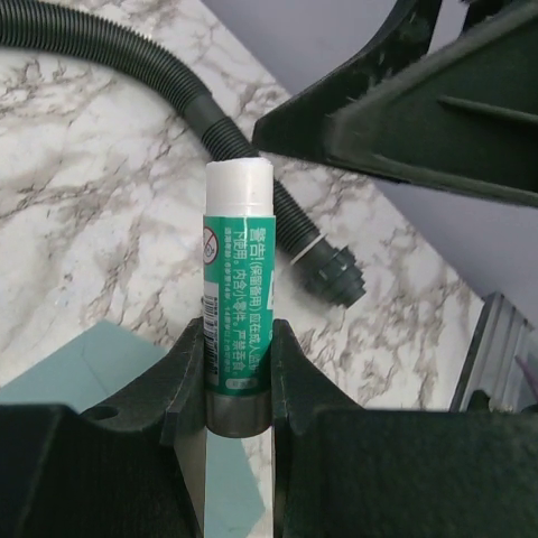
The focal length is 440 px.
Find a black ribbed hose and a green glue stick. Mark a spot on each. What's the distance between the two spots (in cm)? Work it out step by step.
Black ribbed hose: pixel (20, 22), depth ≈ 43.8 cm
Green glue stick: pixel (240, 221), depth ≈ 10.9 cm
Offset across the image ≈ 33.9 cm
Depth offset = 43.8 - 10.9 = 32.9 cm
Straight-line distance = √(offset across the image² + depth offset²) = √(33.9² + 32.9²) = 47.2 cm
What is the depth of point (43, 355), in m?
0.350
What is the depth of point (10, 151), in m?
0.409
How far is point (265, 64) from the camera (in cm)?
69.5
